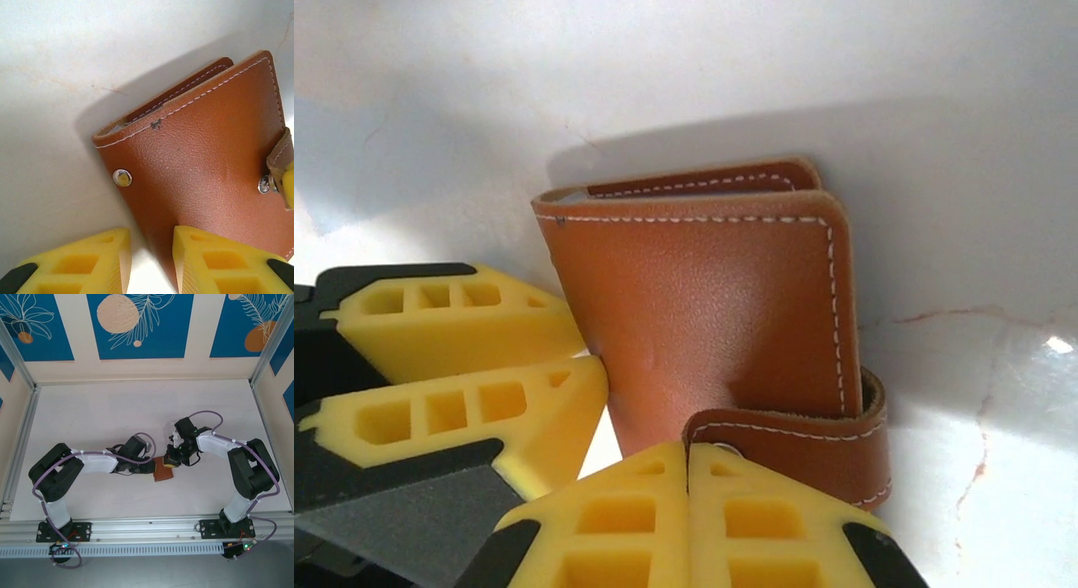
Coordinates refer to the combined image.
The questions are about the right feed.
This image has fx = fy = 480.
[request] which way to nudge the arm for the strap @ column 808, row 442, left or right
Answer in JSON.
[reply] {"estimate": "right"}
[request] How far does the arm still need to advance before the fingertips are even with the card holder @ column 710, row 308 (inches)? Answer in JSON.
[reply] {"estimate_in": 0.5}
